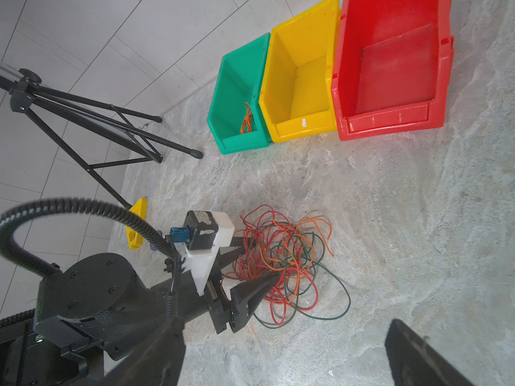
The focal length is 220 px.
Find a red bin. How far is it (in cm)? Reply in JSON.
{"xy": [384, 123], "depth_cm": 27.8}
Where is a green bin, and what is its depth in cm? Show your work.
Pixel: (217, 110)
Opposite edges: (238, 48), (240, 151)
Apparent size = sqrt((240 - 238)^2 + (151 - 48)^2) = 103 px
Actual size ≈ 19.2 cm
Depth = focal length * actual size / apparent size = 220 * 19.2 / 103 = 41.0 cm
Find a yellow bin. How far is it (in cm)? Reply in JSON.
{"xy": [304, 128], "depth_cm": 34.5}
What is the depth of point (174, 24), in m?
0.506
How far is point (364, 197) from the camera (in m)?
0.301
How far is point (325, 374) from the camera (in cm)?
27.2
